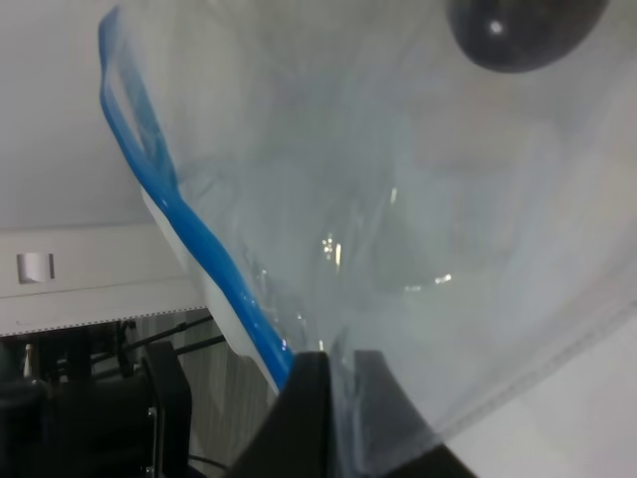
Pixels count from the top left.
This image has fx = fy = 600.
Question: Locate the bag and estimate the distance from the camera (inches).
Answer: (398, 199), 12.4 inches

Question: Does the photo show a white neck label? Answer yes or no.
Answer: No

